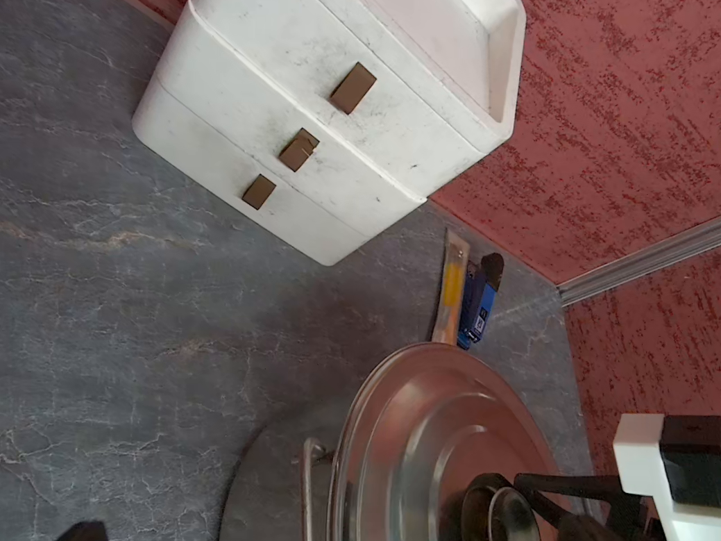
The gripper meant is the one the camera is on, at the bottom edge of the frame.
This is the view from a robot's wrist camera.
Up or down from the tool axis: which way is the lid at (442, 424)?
Down.

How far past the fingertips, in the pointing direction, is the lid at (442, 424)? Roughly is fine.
Roughly 0.18 meters.

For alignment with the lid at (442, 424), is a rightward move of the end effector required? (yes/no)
Yes

